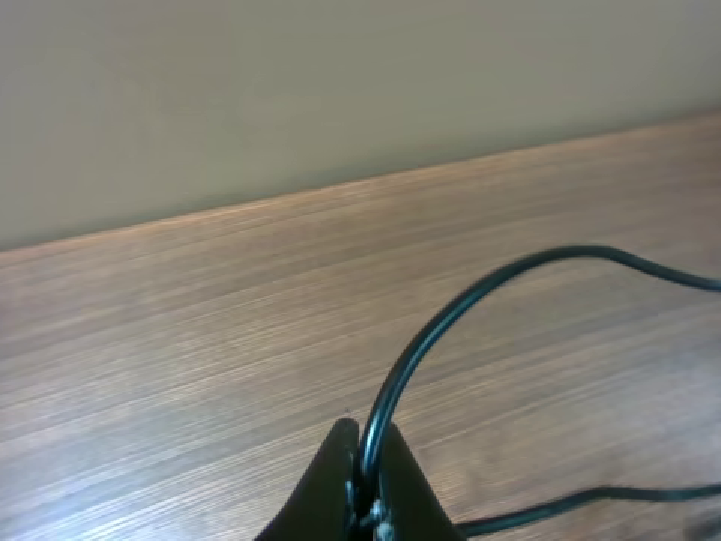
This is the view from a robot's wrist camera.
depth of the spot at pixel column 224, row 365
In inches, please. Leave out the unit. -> 16.1
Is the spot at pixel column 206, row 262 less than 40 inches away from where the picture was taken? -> Yes.
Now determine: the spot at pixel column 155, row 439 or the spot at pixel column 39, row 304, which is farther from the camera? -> spot at pixel column 39, row 304
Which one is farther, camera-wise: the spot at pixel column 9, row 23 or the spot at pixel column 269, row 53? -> spot at pixel column 269, row 53
